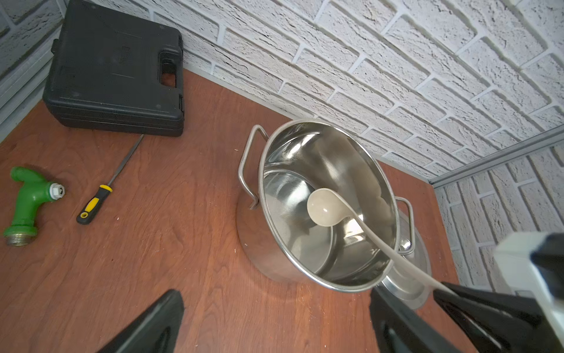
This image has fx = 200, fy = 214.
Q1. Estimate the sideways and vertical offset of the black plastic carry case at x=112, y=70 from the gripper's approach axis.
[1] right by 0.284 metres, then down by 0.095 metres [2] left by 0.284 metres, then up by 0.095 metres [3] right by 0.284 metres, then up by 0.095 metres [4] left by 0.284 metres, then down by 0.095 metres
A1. 2

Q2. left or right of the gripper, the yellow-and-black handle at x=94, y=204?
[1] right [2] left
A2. 2

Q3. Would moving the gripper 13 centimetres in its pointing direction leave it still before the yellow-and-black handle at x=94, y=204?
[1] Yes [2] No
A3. 1

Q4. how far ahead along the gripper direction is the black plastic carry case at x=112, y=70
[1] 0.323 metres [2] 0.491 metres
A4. 1

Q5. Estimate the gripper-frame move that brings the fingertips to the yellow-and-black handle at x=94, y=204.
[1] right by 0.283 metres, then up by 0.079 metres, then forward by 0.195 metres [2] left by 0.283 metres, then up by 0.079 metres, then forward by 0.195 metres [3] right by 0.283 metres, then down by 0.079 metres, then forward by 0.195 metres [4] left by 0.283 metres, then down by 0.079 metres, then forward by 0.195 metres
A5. 4

